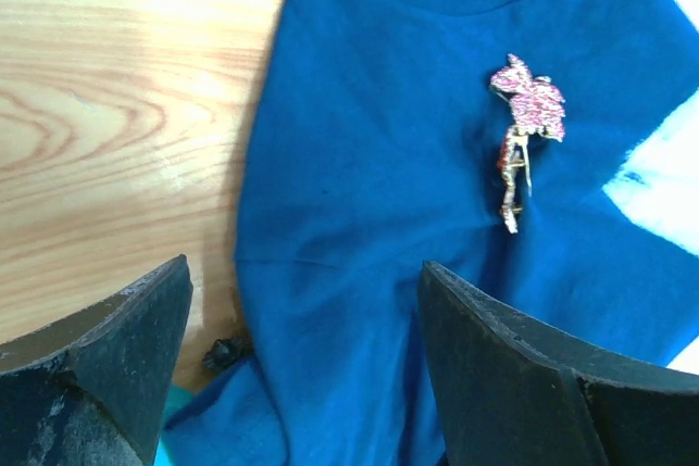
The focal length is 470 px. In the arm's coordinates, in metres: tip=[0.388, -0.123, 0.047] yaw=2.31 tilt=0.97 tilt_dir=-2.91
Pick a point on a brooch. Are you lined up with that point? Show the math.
Brooch: pixel (527, 91)
Where the gripper would land if lowered straight down: (249, 251)
Offset right in the image ≈ 0.138 m
Offset up in the image ≈ 0.072 m
Image right, in the arm's axes = (cos(yaw), sin(yaw)) = (cos(2.31), sin(2.31)) = (-0.674, 0.739)
Image up, in the arm's axes = (-sin(yaw), cos(yaw)) = (-0.739, -0.674)
Move = offset right × image right + offset up × image up = 0.138 × (-0.674, 0.739) + 0.072 × (-0.739, -0.674) = (-0.146, 0.053) m
New position = tip + move = (0.388, -0.123) + (-0.146, 0.053) = (0.242, -0.070) m
Distance to move = √((-0.146)² + 0.053²) = 0.155 m
Lined up (within 0.02 m)? 0.155 ≥ 0.02, so no
